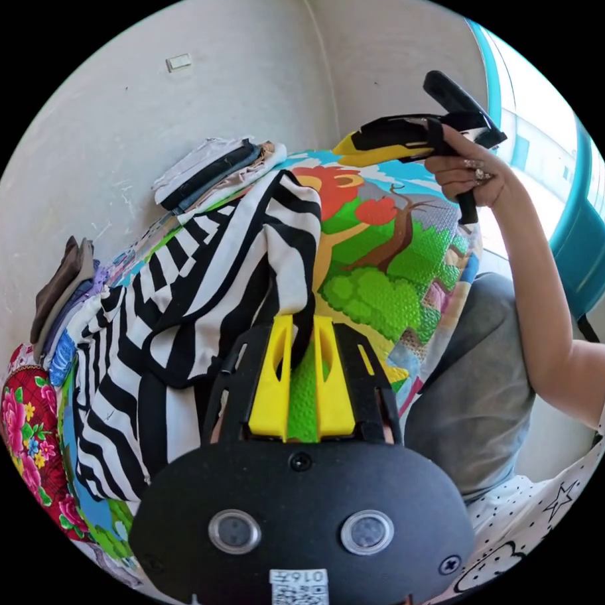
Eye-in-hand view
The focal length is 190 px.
I want to know how far the point at column 272, row 381 is from the camera. Reply in plain English. Answer: From where the picture was taken, the point at column 272, row 381 is about 7.5 cm away.
What's the range from the camera to the point at column 161, row 305? Reply in plain English. Answer: The camera's distance to the point at column 161, row 305 comes out to 24.0 cm.
Compared with the point at column 182, row 215, is the point at column 395, row 211 closer to the camera? True or false? Answer: true
How far back from the lens is the point at column 345, row 425? Reply in plain English. Answer: By my estimate, the point at column 345, row 425 is 5.7 cm from the camera.
Need to know if the point at column 147, row 267 is further from the camera than the point at column 168, row 227. True or false? Answer: false
Tell me how far it is between the point at column 147, row 267 and the point at column 395, row 211. Reply in plain English. Answer: Going straight from the point at column 147, row 267 to the point at column 395, row 211 covers 63.2 cm.
I want to know how far the point at column 182, row 215 is from the point at column 345, row 425. Reply in plain English. Answer: Between the point at column 182, row 215 and the point at column 345, row 425, the distance is 71.3 cm.
